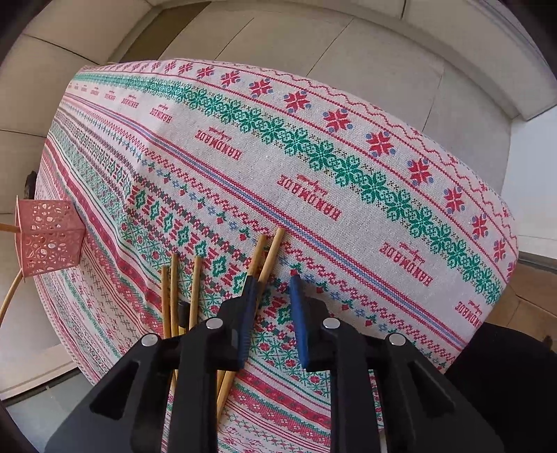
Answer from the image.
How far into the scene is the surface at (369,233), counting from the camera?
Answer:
about 11.0 centimeters
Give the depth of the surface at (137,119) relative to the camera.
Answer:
about 15.5 centimeters
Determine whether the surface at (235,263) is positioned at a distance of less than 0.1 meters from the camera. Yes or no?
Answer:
no
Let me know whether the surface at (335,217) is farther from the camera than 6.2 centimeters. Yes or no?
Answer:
yes
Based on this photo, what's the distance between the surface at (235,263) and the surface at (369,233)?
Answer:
about 8.3 centimeters
